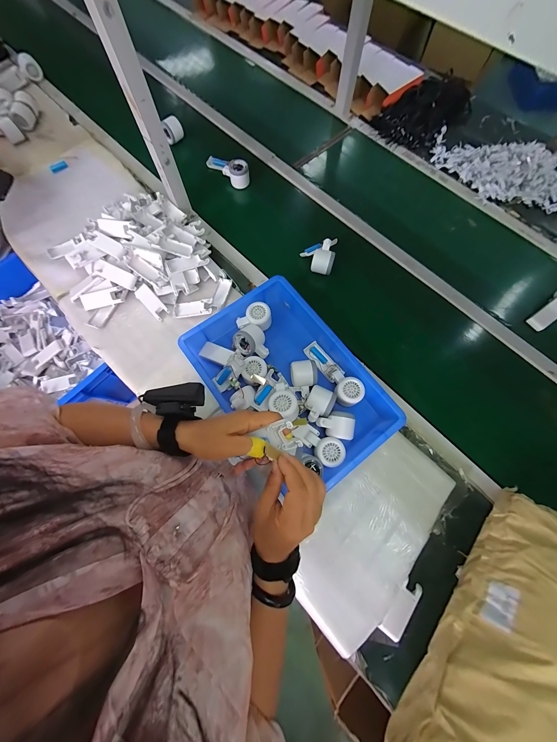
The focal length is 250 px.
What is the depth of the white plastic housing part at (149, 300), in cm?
64.7
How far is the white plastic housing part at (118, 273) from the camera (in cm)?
63.8
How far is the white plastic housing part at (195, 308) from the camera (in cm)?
64.7
